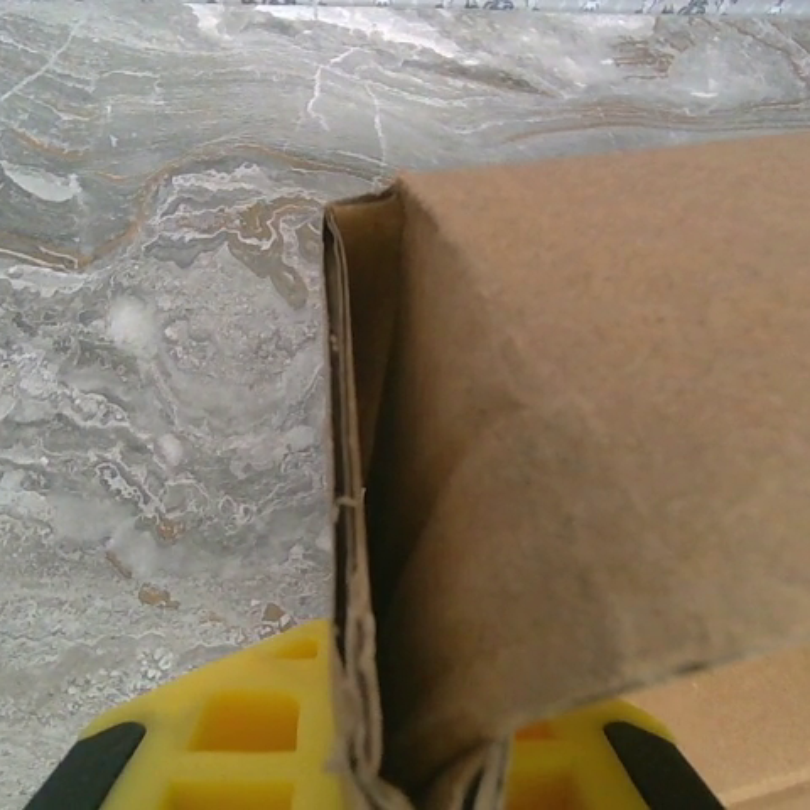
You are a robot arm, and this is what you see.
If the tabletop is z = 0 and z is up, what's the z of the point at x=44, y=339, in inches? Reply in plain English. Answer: Relative to the tabletop, the height of the point at x=44, y=339 is 0.0 inches.
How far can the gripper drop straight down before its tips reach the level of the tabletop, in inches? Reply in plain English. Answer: To bring its tips level with the tabletop, the hand must descend 4.0 inches.
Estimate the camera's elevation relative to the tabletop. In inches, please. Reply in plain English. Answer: The camera is 7.9 inches above the tabletop.
